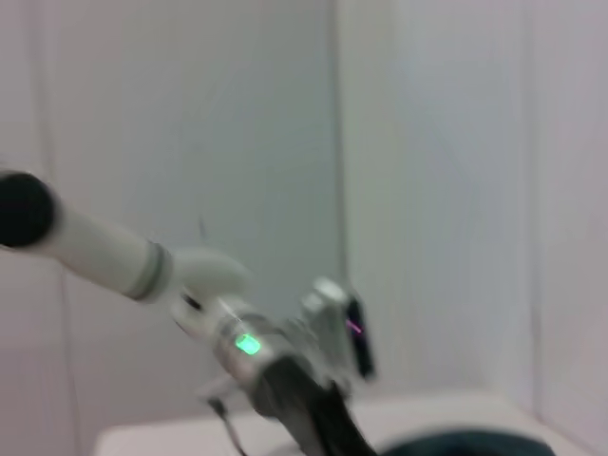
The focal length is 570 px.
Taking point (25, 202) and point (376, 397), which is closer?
point (25, 202)

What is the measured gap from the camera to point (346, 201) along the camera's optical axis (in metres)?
1.517

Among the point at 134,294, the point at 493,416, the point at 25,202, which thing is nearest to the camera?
the point at 25,202

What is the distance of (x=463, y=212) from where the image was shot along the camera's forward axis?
3.063ft

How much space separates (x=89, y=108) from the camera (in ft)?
4.776

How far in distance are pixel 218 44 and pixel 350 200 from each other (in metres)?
0.521

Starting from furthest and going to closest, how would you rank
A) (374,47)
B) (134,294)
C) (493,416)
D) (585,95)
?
(374,47), (493,416), (585,95), (134,294)

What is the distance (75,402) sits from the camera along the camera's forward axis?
5.127 ft

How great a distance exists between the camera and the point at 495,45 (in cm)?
81.4

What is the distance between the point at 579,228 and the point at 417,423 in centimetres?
33.9

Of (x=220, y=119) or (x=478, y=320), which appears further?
(x=220, y=119)

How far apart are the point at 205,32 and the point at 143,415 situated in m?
1.033

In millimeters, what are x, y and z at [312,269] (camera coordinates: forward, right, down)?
(1561, 4, 104)

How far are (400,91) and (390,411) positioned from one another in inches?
23.04

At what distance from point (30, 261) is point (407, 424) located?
1124 mm

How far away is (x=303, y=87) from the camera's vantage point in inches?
59.28

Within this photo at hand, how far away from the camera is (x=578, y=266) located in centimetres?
71.0

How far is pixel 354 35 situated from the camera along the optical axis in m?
1.363

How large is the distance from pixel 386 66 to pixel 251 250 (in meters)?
0.608

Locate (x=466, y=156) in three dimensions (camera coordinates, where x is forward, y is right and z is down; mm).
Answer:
(905, 245, -118)

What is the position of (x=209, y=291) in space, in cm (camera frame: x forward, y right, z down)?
(55.8, -9.8, 5.8)

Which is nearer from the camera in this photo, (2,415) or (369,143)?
(369,143)

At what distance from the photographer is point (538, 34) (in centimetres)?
73.4
